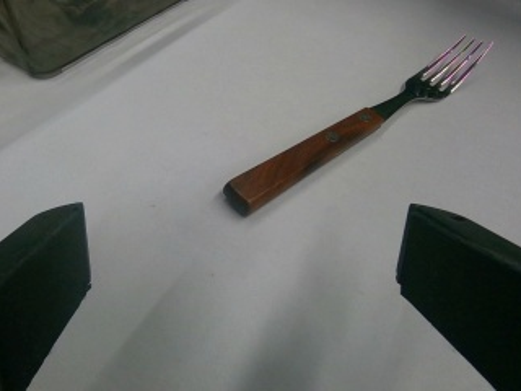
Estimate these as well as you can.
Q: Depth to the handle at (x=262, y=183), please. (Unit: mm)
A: 155 mm.
